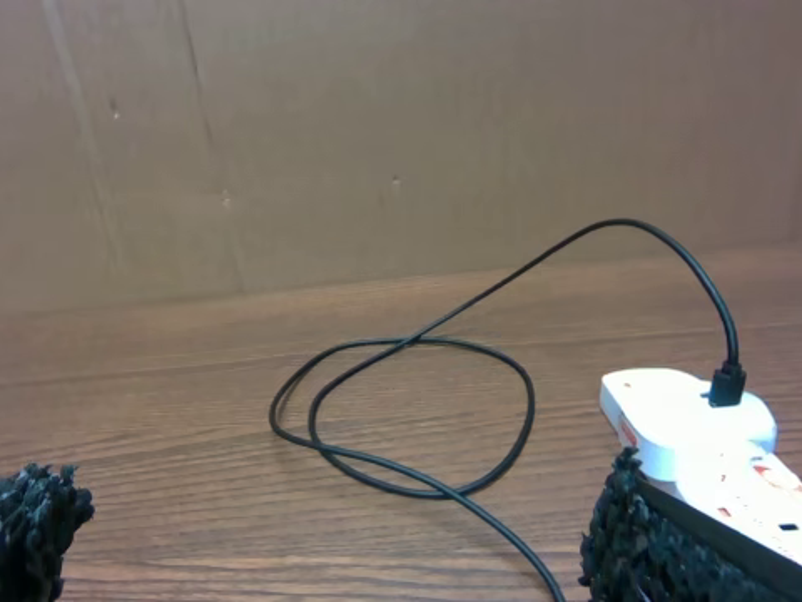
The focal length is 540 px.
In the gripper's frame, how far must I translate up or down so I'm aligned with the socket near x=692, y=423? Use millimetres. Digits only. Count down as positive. 104
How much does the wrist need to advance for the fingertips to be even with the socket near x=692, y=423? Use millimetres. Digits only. 157
